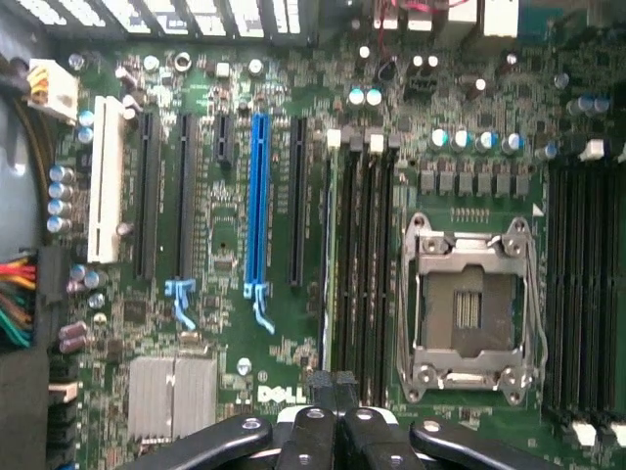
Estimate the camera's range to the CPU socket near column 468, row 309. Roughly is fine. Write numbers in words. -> twenty-one centimetres
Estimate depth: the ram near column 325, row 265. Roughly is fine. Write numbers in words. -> twenty-one centimetres
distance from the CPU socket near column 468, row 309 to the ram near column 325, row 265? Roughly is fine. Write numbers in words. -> eight centimetres
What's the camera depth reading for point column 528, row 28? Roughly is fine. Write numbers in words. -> twenty-one centimetres
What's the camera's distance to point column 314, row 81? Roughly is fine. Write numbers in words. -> twenty-two centimetres
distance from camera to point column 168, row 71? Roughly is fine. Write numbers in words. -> twenty-two centimetres
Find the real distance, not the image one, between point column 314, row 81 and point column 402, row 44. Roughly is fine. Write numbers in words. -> five centimetres
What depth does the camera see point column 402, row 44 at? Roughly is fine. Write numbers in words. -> twenty-two centimetres
